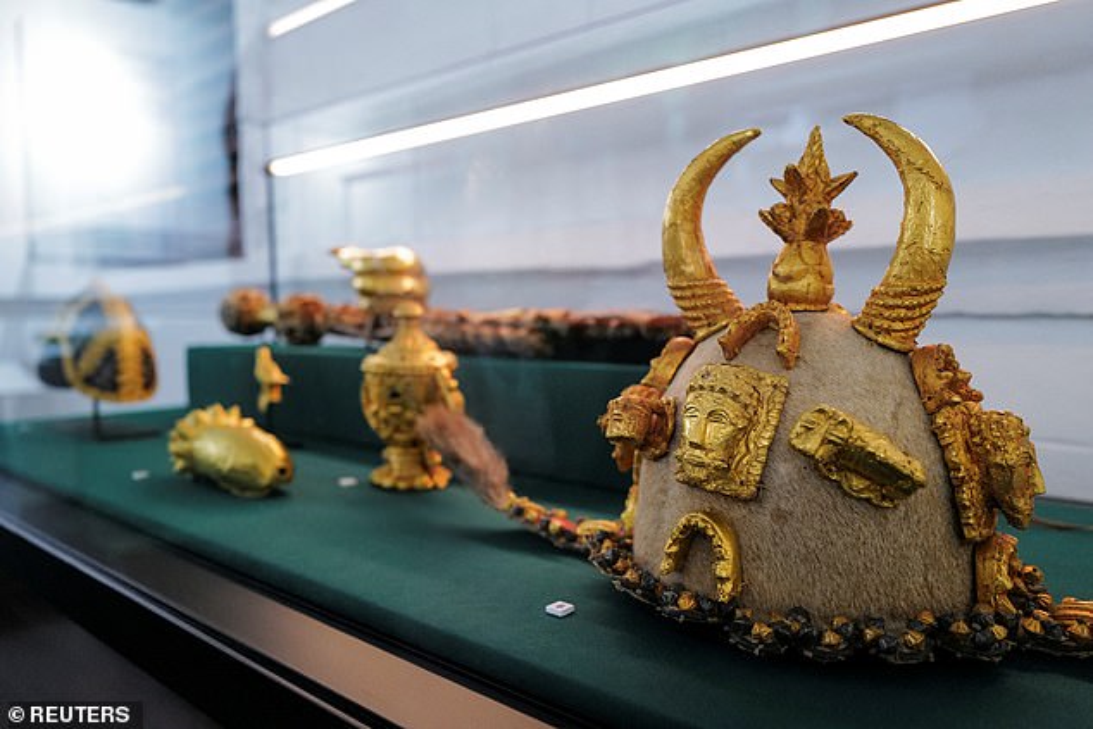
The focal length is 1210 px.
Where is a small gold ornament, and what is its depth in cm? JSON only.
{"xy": [978, 447], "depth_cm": 61.5}
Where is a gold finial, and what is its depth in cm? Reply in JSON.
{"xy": [805, 230], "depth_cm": 66.4}
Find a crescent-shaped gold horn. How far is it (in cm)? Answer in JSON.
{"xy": [914, 242], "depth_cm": 64.0}
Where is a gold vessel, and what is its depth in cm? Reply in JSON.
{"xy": [402, 367], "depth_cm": 99.6}
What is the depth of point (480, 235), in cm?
119.3
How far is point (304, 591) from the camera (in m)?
0.779
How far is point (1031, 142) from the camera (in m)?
0.862
